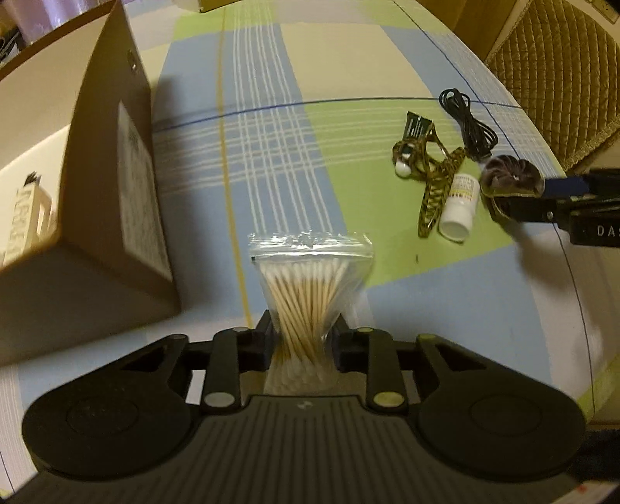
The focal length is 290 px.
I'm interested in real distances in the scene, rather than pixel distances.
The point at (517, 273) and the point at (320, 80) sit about 259 millimetres from each other.
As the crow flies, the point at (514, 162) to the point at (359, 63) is 198 millimetres.
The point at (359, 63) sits 275 millimetres from the camera.
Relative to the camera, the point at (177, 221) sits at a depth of 192 millimetres.
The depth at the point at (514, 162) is 190 millimetres.
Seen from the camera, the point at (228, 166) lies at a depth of 212 millimetres.
